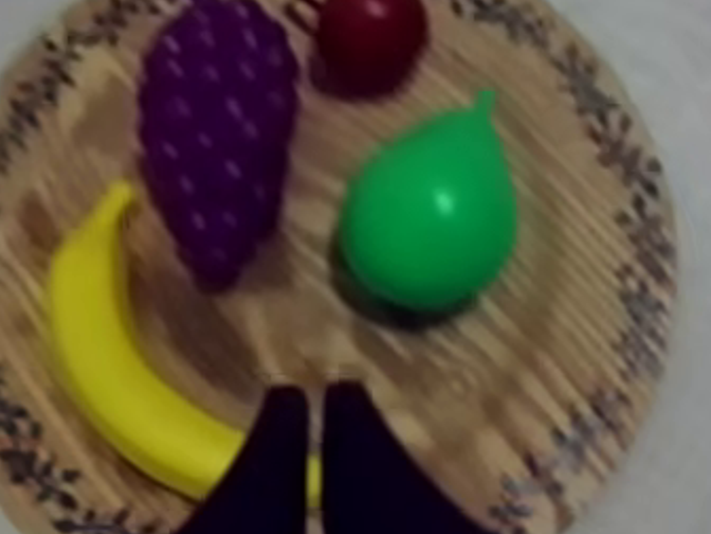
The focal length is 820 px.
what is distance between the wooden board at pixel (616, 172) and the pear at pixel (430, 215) ~4.4 inches.
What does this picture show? A dark gripper is above a round wood-grained plate holding a yellow banana, purple grapes, a green pear and a round red fruit, all looking like toys.
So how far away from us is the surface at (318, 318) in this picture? ~13.4 inches.
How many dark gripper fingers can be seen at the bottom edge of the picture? Two gripper fingers can be seen.
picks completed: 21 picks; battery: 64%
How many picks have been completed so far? 21 picks have been completed.
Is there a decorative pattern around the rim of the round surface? Yes, a dark leafy pattern runs around the rim.
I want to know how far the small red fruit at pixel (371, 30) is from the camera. ~13.1 inches.
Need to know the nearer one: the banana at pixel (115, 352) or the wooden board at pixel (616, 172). The banana.
